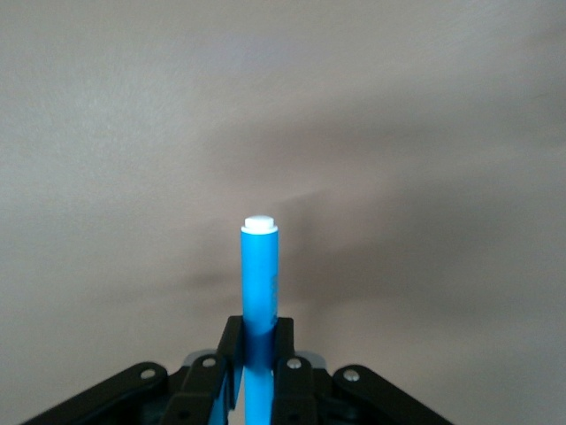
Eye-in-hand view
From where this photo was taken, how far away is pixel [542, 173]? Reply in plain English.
From the lens, pixel [542, 173] is about 19.2 centimeters away.
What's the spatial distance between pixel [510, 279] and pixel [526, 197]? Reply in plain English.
In the real scene, pixel [510, 279] and pixel [526, 197] are separated by 5.2 centimeters, point to point.
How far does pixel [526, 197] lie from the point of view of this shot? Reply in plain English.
The picture puts pixel [526, 197] at a depth of 19.6 centimeters.
